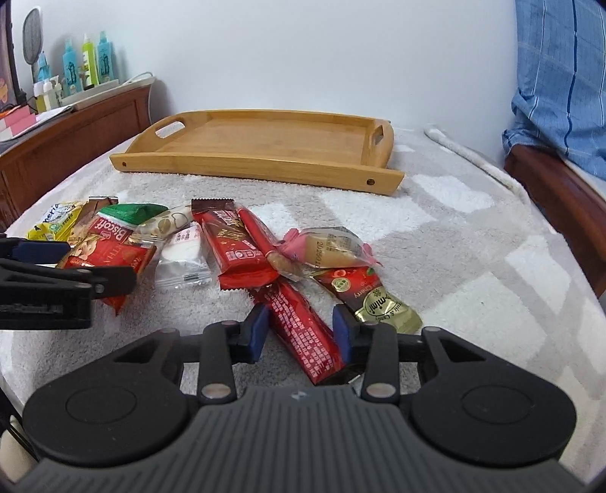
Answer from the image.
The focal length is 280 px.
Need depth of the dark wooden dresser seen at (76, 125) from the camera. about 17.1 in
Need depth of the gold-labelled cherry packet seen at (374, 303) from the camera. about 6.5 in
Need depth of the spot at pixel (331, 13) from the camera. about 19.2 in
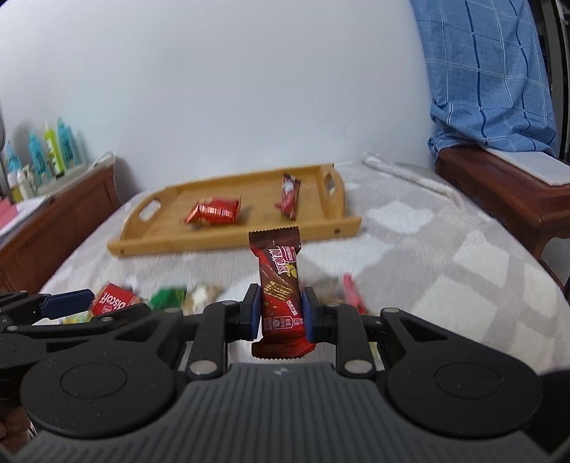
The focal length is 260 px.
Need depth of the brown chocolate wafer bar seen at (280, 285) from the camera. about 5.5 in
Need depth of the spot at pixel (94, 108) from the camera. about 25.6 in
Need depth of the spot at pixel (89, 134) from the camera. about 27.4 in
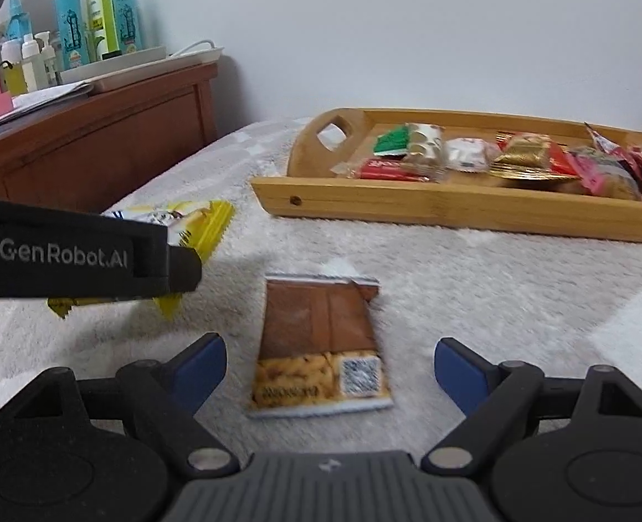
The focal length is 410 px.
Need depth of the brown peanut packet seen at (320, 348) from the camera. about 6.5 in
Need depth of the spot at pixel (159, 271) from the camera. about 4.2 in
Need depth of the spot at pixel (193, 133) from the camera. about 23.6 in
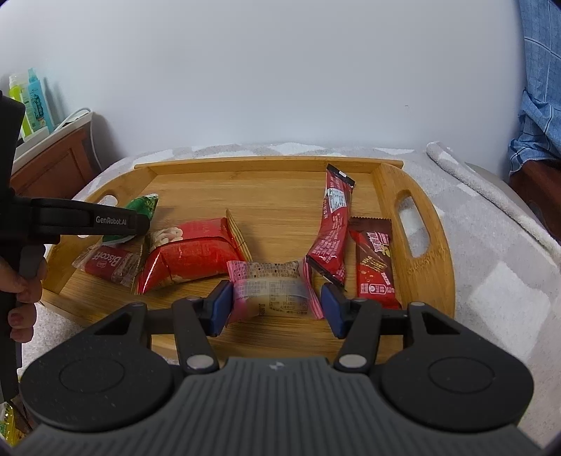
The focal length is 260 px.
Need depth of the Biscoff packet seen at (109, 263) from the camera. about 8.0 in
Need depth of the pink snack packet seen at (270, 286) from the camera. about 5.5 in
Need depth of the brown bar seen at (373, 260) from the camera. about 7.0 in
